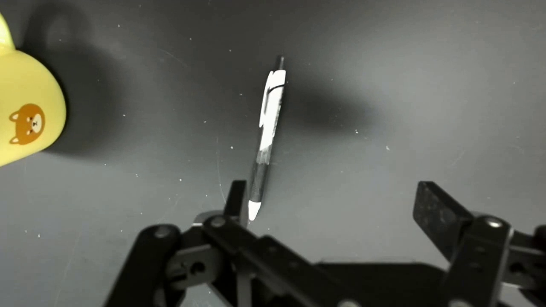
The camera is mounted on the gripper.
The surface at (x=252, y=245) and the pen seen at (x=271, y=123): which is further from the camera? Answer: The more distant is the pen seen at (x=271, y=123).
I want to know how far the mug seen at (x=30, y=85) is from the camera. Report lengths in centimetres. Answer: 22.7 centimetres, roughly.
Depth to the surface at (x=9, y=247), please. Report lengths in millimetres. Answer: Roughly 313 millimetres.
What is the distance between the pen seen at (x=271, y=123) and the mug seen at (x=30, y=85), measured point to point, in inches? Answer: Looks like 7.0 inches.
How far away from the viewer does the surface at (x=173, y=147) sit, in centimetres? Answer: Looks like 27.1 centimetres.
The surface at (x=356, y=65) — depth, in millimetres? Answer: I'd say 243 millimetres.
